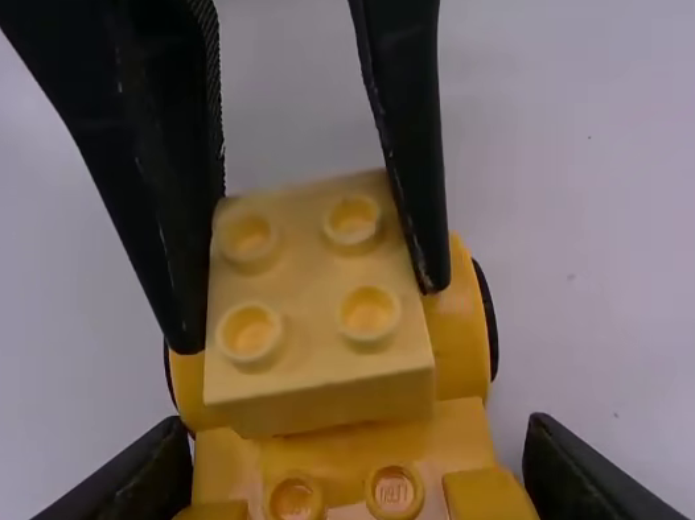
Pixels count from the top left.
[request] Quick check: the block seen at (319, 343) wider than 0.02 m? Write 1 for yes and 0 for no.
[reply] 1
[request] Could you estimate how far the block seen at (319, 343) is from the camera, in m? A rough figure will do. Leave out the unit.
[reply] 0.08
